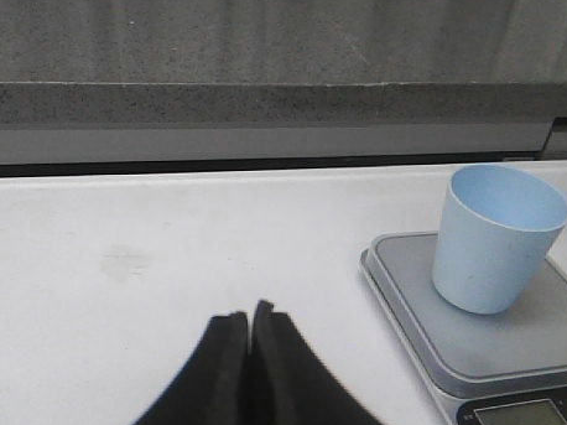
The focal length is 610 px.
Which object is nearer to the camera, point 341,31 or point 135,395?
point 135,395

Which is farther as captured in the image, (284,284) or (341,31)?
(341,31)

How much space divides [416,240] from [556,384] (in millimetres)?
141

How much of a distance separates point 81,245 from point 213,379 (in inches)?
16.97

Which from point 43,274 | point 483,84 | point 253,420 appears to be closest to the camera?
point 253,420

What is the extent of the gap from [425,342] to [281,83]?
276 mm

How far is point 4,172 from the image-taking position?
0.563m

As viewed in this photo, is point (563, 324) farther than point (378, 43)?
No

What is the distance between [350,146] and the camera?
641mm

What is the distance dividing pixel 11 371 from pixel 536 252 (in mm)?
340

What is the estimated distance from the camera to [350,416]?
0.080 meters

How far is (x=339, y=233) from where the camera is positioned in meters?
0.548

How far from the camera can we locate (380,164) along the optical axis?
26.19 inches

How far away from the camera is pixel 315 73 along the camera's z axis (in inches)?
23.17

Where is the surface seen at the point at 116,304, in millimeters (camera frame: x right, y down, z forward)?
(-124, 68, 445)

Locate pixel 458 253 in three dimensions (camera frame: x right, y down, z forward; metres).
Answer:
(0.113, 0.026, 0.402)

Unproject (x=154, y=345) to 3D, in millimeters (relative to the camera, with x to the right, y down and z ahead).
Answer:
(-90, 92, 418)

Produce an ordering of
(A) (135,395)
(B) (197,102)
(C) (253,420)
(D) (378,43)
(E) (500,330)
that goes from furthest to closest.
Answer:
(D) (378,43)
(B) (197,102)
(E) (500,330)
(A) (135,395)
(C) (253,420)

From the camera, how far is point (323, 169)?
639mm

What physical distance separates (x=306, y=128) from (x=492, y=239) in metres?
0.273

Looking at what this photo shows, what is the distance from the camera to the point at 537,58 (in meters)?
0.690

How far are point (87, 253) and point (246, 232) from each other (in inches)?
5.39

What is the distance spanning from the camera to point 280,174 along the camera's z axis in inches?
24.39
